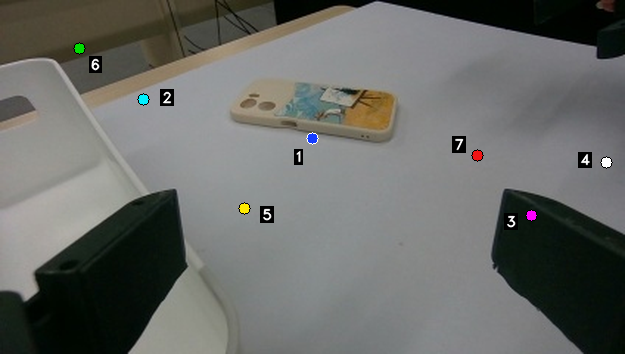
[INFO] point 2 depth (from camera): 37.8 centimetres
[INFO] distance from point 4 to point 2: 47.5 centimetres
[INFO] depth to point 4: 27.7 centimetres
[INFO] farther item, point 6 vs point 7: point 6
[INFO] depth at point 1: 31.3 centimetres
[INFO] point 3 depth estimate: 7.7 centimetres
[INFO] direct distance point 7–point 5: 21.1 centimetres
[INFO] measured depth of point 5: 24.8 centimetres
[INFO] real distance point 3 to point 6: 175.3 centimetres
